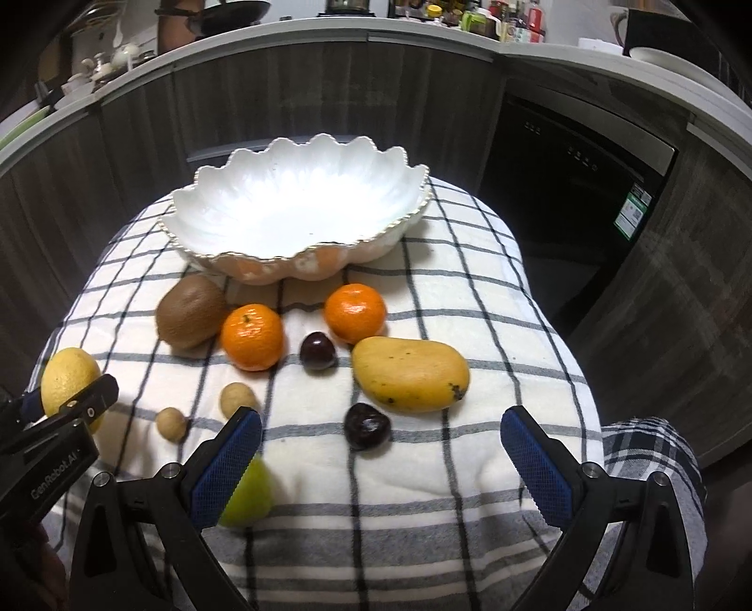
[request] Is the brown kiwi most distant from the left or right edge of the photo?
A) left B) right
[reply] B) right
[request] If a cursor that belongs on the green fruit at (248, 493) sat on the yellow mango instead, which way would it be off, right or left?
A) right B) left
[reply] A) right
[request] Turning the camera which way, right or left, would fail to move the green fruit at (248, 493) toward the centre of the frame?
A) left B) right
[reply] B) right
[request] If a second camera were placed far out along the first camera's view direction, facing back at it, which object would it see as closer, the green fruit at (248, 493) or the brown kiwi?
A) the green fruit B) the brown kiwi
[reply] B) the brown kiwi
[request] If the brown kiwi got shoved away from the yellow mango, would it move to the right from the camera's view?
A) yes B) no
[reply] B) no
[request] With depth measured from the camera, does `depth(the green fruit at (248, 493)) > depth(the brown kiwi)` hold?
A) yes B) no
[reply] B) no
